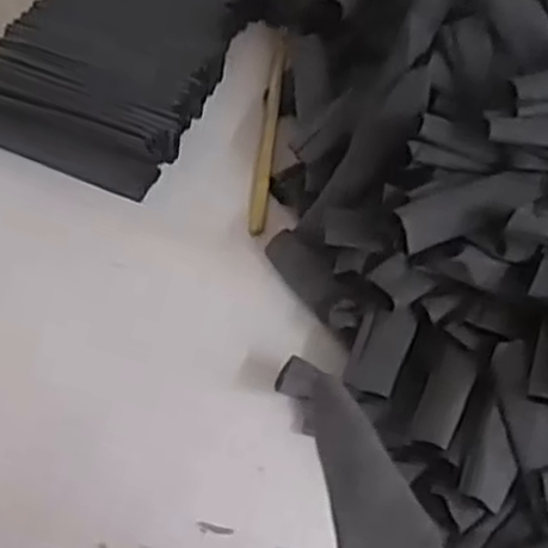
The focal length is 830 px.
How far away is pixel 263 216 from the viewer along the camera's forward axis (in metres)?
0.757

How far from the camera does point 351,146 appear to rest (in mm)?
720

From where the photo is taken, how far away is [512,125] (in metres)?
0.635

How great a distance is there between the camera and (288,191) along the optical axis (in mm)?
753

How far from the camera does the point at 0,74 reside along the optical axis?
2.602ft

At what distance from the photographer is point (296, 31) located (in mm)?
891

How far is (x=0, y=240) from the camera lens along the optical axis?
28.31 inches

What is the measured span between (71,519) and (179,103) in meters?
0.393

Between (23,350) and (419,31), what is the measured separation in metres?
0.413

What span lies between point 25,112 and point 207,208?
0.658ft

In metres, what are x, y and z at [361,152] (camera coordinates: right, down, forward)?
(0.072, -0.100, 0.707)

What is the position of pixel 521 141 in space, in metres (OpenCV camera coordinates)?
(0.182, -0.096, 0.633)

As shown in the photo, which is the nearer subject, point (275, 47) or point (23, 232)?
point (23, 232)

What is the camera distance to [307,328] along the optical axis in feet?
2.229

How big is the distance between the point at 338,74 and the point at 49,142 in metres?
0.281

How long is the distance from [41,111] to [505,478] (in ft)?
1.744

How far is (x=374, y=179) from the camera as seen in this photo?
2.278 feet

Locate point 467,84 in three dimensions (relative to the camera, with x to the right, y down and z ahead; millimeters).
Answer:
(159, -155, 710)

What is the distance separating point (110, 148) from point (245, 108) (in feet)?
0.483
